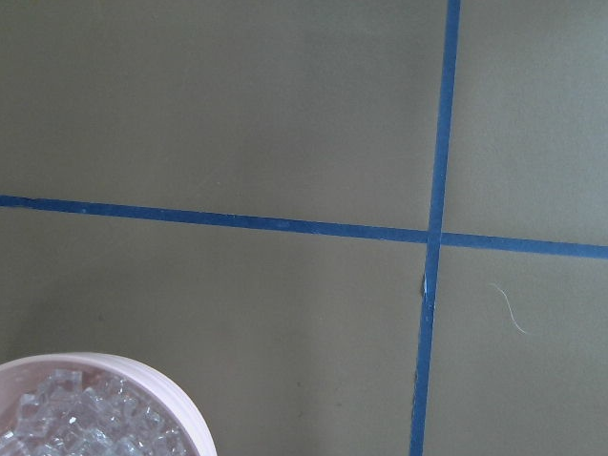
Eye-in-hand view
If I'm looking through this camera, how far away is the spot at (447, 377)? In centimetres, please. 34.6
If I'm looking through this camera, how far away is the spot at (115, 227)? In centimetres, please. 36.8
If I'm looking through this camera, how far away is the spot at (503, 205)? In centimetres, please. 34.7
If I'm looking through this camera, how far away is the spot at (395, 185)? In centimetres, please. 35.3
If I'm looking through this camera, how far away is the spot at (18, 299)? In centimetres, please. 37.2
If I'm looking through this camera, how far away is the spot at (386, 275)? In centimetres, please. 35.1
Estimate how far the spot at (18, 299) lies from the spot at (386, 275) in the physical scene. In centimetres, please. 30.8
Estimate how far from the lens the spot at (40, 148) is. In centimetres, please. 37.4
